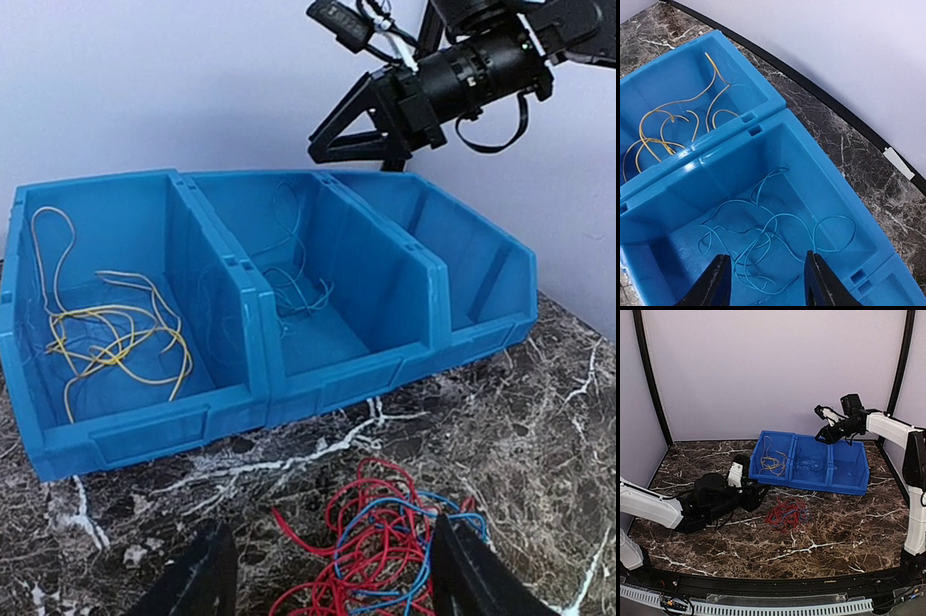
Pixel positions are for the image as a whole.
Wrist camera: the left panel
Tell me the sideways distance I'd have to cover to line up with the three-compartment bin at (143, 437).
Left 10.9 cm
